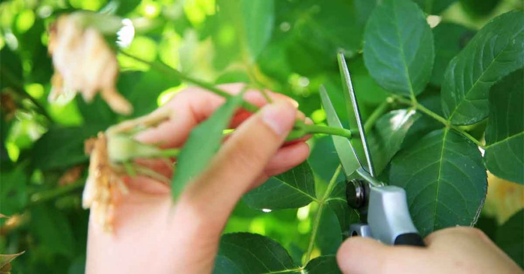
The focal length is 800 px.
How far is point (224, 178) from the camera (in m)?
0.37
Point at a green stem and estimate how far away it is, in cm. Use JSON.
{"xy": [243, 103], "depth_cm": 36.9}
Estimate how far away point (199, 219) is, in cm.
37.0
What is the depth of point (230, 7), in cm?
37.9
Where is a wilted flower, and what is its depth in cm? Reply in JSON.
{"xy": [114, 163], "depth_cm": 34.6}
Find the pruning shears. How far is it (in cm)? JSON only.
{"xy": [364, 180], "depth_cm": 42.2}
